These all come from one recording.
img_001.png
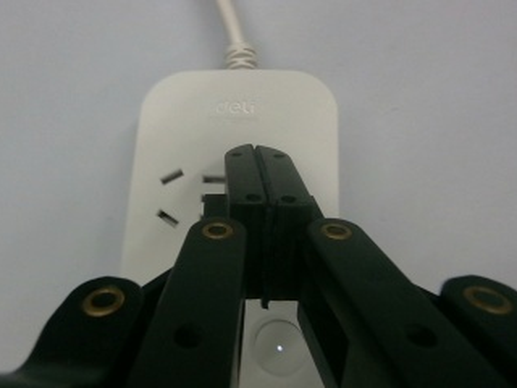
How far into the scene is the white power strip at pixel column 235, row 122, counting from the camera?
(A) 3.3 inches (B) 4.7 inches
(B) 4.7 inches
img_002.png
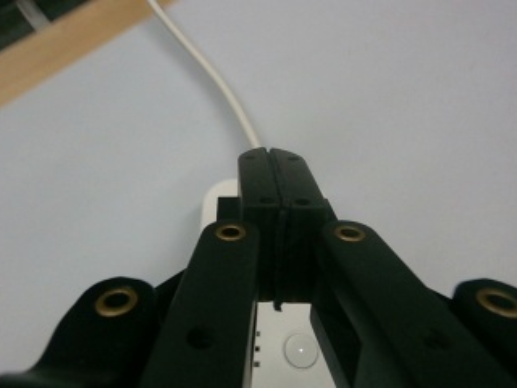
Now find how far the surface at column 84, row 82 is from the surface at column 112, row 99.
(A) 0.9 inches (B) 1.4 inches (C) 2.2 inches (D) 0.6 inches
(B) 1.4 inches
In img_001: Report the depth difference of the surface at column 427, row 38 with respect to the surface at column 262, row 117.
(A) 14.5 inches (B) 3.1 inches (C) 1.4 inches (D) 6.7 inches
(C) 1.4 inches
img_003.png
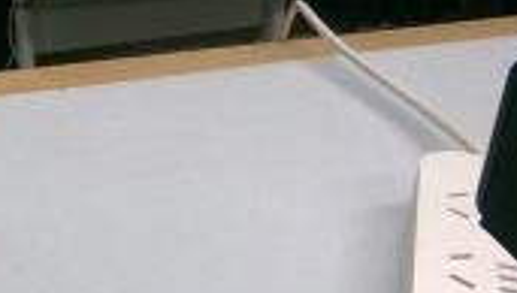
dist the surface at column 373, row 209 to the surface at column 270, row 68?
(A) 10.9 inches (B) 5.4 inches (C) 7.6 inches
(C) 7.6 inches
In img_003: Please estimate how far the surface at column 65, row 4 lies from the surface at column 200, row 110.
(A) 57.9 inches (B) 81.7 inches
(A) 57.9 inches
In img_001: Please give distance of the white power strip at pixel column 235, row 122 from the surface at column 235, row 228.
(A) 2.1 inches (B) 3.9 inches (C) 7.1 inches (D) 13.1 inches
(A) 2.1 inches
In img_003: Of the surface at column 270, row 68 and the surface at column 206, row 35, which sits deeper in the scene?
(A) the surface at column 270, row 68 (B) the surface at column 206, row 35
(B) the surface at column 206, row 35
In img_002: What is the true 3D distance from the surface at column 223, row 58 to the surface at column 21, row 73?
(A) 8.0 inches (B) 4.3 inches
(A) 8.0 inches
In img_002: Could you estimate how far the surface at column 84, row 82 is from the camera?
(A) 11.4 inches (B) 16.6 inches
(A) 11.4 inches
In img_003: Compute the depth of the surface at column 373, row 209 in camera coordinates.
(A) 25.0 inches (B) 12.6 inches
(B) 12.6 inches
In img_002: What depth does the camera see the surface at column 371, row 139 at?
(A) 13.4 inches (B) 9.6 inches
(B) 9.6 inches
